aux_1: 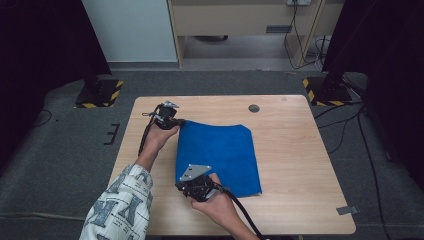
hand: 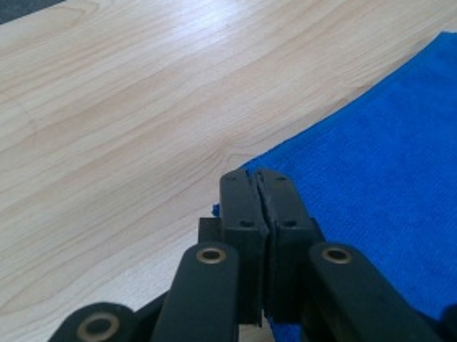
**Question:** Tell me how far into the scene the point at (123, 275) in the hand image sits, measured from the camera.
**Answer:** 17.1 centimetres

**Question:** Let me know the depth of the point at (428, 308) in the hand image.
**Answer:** 17.6 centimetres

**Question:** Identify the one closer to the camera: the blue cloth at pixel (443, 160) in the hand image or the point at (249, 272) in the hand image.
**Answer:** The point at (249, 272) in the hand image

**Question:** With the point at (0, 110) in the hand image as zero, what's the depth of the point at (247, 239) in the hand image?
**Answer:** -13.0 centimetres

